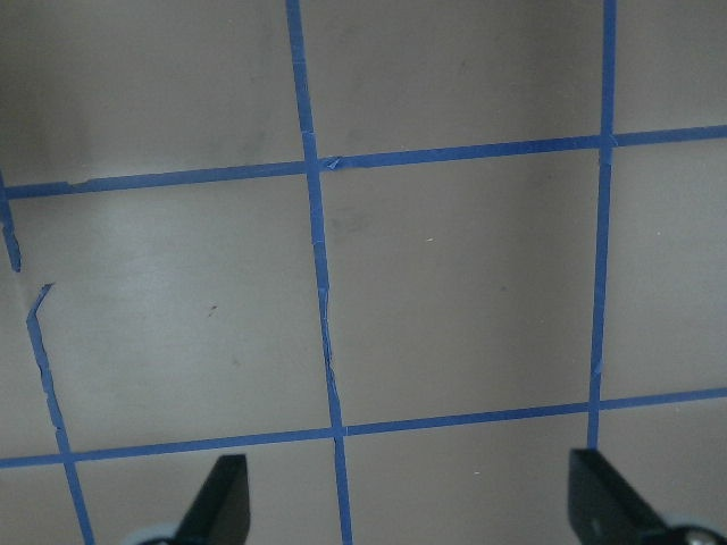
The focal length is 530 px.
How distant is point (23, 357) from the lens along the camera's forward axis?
44.4 centimetres

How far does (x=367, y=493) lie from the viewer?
500 mm

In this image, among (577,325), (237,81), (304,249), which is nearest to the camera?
(237,81)

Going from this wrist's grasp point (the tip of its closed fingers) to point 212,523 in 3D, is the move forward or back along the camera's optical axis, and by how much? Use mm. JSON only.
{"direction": "back", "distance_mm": 47}

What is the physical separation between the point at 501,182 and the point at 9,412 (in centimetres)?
46.8

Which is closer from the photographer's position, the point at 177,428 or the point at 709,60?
the point at 709,60

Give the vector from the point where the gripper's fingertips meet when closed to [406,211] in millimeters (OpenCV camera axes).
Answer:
(18, -107, 269)

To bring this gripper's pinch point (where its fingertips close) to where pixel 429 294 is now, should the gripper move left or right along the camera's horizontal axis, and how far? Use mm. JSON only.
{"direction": "right", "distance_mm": 40}

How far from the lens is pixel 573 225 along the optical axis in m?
0.440

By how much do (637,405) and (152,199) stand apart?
0.467 m

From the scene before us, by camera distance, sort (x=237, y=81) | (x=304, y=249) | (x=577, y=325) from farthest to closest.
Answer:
(x=577, y=325) → (x=304, y=249) → (x=237, y=81)

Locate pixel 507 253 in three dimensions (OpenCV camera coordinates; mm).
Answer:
(115, -13, 443)

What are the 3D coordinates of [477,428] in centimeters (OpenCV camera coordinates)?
(10.0, 14.8, 48.7)

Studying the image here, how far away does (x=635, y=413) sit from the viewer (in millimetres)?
493

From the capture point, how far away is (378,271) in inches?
17.36

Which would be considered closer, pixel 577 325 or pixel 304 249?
pixel 304 249

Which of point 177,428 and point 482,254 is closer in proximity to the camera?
point 482,254

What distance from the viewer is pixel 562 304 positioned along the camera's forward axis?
45.9 centimetres

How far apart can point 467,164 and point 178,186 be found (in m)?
0.230

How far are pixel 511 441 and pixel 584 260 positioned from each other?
182 millimetres

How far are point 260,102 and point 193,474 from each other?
1.107ft

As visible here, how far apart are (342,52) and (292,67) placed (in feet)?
0.128

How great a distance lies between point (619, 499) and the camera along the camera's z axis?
11.7 cm

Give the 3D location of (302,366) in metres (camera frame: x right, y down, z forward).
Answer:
(-0.059, 0.085, 0.461)

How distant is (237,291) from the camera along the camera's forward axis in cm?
43.9

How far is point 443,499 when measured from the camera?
50.6 centimetres

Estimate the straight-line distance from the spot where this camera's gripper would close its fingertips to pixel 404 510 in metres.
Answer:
0.390
